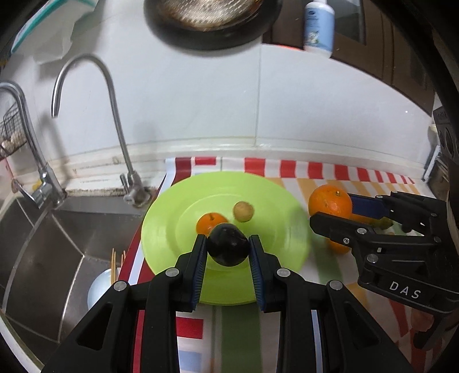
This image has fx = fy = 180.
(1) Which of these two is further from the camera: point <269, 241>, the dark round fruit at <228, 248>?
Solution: Point <269, 241>
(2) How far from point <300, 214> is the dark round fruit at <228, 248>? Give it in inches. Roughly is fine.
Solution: ~6 inches
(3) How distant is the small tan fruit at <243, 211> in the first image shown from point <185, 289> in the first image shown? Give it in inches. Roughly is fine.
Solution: ~7 inches
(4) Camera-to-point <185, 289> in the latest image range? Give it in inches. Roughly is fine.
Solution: ~3 inches
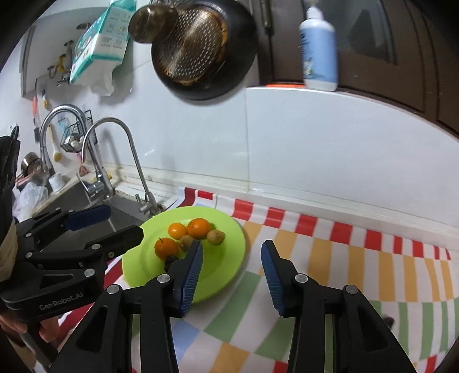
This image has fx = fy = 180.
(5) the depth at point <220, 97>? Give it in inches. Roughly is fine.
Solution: ~11 inches
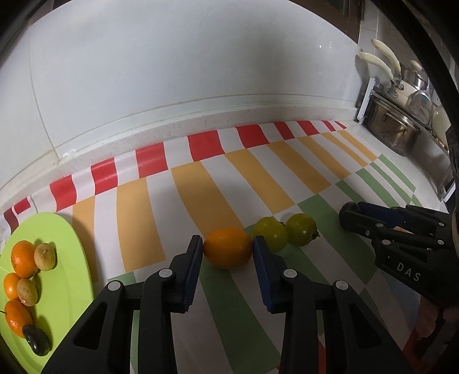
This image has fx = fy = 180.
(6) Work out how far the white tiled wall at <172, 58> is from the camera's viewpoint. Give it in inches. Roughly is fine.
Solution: ~6 inches
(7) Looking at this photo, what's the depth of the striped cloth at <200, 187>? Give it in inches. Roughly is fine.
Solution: ~7 inches
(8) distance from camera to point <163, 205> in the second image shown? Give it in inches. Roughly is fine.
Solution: ~17 inches
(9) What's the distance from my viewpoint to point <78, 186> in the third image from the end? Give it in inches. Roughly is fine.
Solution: ~13 inches
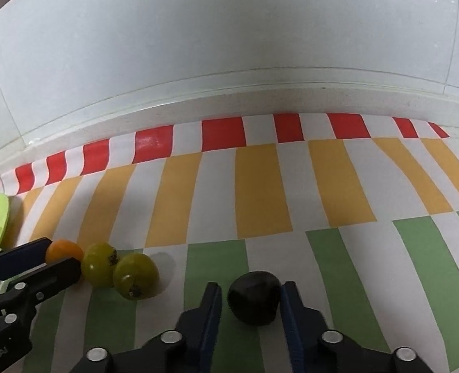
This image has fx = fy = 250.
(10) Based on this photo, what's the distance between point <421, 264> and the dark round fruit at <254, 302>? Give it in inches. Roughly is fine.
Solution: ~5 inches
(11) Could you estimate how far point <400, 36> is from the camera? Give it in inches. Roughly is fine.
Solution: ~8 inches
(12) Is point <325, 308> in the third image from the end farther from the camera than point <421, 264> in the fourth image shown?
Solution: No
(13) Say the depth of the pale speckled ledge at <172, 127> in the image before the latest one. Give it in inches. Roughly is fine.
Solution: ~8 inches
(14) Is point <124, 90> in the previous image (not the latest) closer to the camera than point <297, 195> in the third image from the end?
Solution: Yes
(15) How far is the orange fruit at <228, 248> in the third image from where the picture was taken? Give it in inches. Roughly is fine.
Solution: ~4 inches
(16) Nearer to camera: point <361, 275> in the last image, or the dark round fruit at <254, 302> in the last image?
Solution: The dark round fruit at <254, 302> in the last image
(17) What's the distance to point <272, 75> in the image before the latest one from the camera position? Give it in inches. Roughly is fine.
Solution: ~9 inches
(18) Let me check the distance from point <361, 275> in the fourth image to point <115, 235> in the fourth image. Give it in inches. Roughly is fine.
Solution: ~7 inches
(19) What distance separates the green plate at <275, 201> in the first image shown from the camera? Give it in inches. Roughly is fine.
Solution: ~10 inches
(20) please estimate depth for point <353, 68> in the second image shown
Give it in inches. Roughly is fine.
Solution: ~8 inches
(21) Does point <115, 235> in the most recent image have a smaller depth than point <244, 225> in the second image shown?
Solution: Yes
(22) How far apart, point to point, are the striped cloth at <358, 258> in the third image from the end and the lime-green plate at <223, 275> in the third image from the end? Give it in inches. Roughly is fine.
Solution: ~9 inches
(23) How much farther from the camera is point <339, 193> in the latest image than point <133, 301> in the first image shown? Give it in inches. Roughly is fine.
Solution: 5 inches
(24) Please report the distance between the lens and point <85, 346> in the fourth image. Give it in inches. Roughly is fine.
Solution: ~5 inches
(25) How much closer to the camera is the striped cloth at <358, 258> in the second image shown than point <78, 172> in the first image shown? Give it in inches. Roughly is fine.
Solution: 4 inches
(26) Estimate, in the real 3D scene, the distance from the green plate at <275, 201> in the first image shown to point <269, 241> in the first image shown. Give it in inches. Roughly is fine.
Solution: ~3 inches
